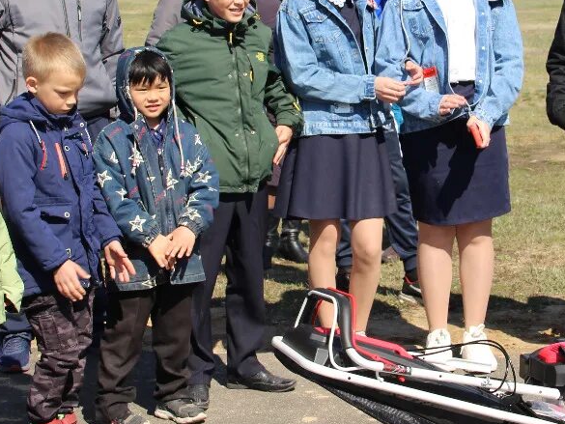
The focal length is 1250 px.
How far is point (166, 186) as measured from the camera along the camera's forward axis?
17.2 feet

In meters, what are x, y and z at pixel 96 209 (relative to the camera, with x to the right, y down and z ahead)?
(-0.74, -0.01, 5.10)

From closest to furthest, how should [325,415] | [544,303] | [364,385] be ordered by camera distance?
[364,385] < [325,415] < [544,303]

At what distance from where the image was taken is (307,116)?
5.77 m

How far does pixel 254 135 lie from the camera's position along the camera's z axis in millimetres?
5591

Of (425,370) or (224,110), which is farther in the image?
(224,110)

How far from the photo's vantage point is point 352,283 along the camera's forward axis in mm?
5966

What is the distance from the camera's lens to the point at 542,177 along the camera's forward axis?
11445mm

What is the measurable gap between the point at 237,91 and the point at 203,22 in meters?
0.34

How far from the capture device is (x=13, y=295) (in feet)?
15.5

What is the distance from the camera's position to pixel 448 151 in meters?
5.81

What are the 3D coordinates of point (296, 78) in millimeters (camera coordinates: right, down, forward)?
(65, -602, 5665)

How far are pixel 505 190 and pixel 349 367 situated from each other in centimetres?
176

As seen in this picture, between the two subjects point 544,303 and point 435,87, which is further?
point 544,303

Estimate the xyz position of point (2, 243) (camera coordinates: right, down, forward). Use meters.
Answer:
(-1.02, 0.11, 4.72)

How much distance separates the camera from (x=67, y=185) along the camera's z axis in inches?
196

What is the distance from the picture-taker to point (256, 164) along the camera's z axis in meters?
5.59

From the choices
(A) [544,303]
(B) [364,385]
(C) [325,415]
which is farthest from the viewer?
(A) [544,303]

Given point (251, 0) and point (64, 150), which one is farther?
point (251, 0)

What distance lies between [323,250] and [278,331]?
1.04m

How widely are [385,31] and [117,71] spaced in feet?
4.18

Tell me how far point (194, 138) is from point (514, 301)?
2759 mm

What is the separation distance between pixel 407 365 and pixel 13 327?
2.50 m
